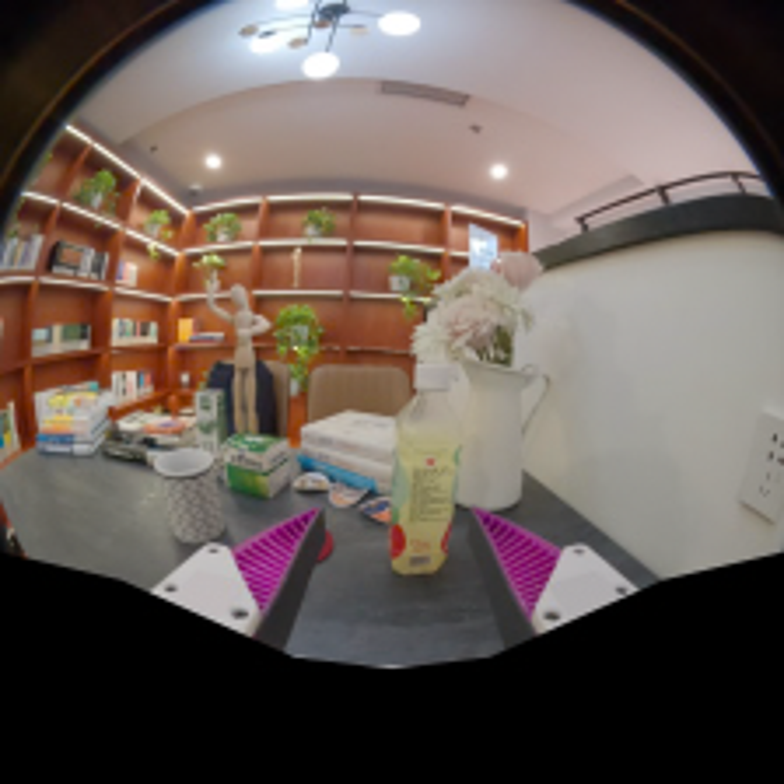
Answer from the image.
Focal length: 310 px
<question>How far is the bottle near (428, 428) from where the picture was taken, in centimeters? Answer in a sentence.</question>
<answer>The bottle near (428, 428) lies at roughly 24.9 centimeters from the camera.</answer>
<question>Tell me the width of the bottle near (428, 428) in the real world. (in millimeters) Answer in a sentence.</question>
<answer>The width across the bottle near (428, 428) works out to 51 millimeters.</answer>
